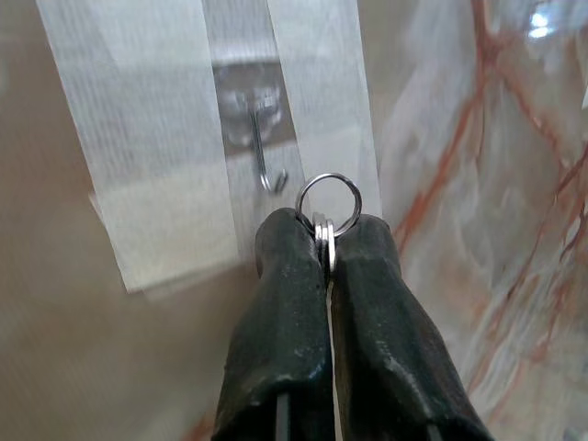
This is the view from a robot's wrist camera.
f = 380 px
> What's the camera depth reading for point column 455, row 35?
Approximately 158 millimeters
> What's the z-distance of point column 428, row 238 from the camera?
Approximately 189 millimeters
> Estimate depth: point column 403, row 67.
Approximately 144 millimeters
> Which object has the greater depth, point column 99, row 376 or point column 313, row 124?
Point column 313, row 124
